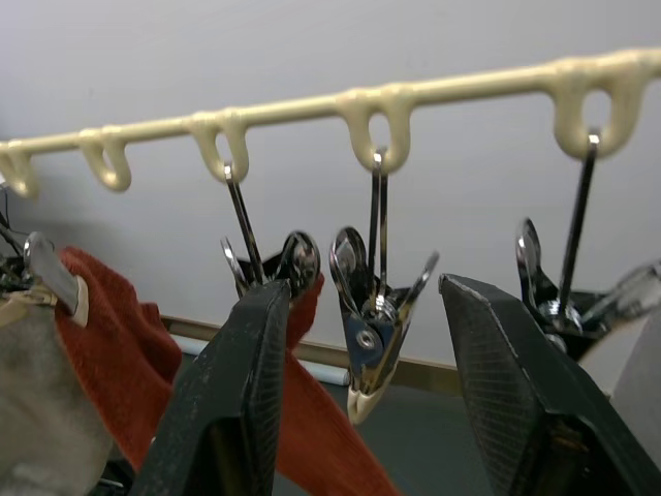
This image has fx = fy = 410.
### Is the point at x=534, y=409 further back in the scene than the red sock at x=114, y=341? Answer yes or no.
no

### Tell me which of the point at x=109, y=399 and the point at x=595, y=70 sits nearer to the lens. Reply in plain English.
The point at x=595, y=70 is the nearer one.

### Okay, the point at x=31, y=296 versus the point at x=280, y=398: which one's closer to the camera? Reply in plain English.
The point at x=280, y=398 is nearer the lens.

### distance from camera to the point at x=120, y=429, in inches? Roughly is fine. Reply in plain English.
Around 6 inches.

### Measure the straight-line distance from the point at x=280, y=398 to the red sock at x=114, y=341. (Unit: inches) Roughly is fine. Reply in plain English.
Somewhere around 5 inches.

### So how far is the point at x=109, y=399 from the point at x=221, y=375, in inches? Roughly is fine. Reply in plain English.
Somewhere around 5 inches.

